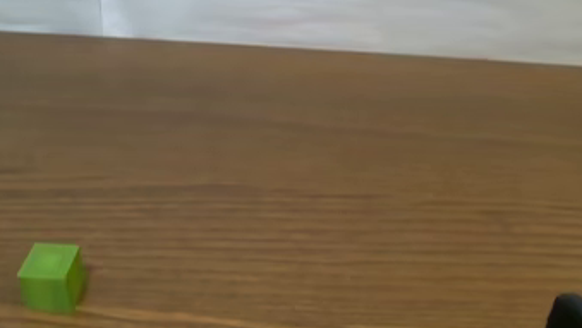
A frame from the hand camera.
Straight-line range from the fingertips to the green cube seen at x=54, y=275: 23.6 centimetres.
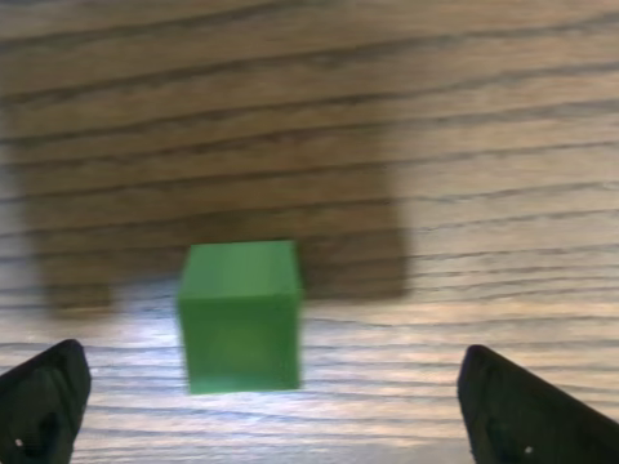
Straight-line range from the fingertips to the green cube seen at x=237, y=316: 1.8 centimetres.
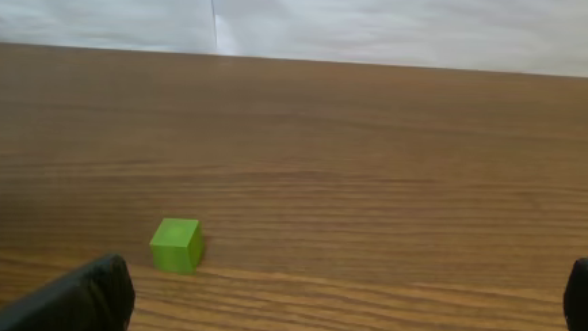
Straight-line range from the fingertips to the green cube seen at x=176, y=243: 23.6 centimetres.
